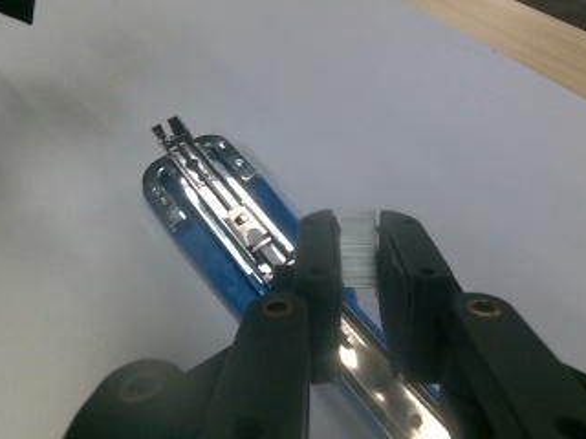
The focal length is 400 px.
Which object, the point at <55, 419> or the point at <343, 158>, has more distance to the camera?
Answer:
the point at <343, 158>
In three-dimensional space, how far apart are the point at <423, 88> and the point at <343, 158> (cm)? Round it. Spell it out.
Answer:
eight centimetres
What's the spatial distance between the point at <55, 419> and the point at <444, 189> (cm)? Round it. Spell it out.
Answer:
twenty-one centimetres
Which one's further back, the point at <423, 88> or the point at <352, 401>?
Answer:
the point at <423, 88>
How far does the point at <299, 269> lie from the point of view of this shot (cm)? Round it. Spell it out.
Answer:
eight centimetres
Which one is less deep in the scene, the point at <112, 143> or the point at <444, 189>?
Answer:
the point at <444, 189>
